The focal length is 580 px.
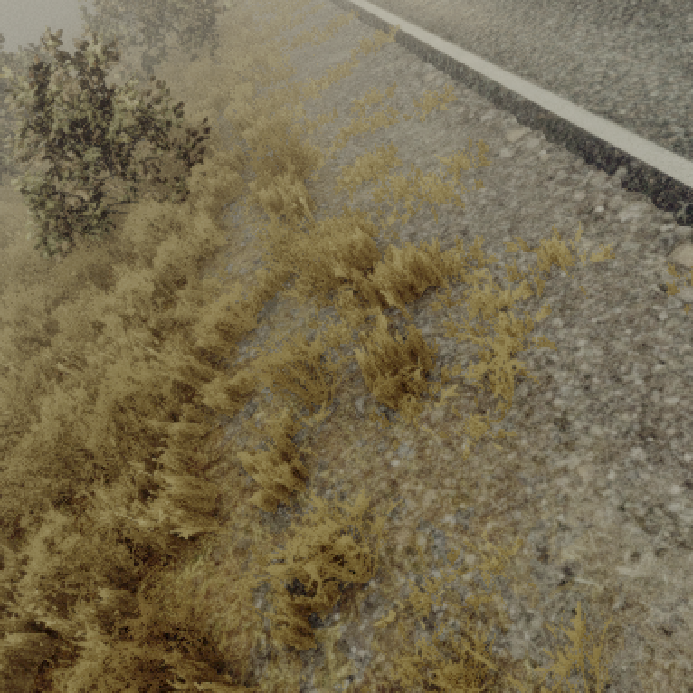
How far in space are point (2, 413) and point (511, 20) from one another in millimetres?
6993

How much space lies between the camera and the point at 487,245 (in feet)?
14.6

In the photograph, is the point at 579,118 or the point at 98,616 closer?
the point at 98,616

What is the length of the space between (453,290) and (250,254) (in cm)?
259

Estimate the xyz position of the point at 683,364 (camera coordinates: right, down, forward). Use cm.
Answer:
(180, 8, 313)

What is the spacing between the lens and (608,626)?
2.57 metres

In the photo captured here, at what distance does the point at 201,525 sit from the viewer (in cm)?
389

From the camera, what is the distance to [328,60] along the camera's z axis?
373 inches

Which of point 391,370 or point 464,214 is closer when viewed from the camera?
point 391,370

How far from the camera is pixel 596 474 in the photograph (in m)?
2.98

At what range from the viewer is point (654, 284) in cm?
353

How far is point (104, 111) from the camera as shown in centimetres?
706

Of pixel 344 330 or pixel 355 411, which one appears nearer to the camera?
pixel 355 411

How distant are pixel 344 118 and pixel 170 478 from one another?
17.5ft

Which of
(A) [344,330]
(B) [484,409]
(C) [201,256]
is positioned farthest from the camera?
(C) [201,256]

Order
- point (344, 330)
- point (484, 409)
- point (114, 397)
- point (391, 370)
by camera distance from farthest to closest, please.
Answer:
1. point (114, 397)
2. point (344, 330)
3. point (391, 370)
4. point (484, 409)

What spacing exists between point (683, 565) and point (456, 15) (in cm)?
763

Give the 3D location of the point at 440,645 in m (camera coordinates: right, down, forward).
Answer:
(0.43, 1.31, 2.82)

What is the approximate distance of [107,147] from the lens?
727cm

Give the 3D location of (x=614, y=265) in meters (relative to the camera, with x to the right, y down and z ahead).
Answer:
(1.77, -0.56, 3.77)

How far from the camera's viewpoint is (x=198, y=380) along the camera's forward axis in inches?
196

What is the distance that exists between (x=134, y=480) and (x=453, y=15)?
7.30 m

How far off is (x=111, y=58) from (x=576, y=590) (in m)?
8.26
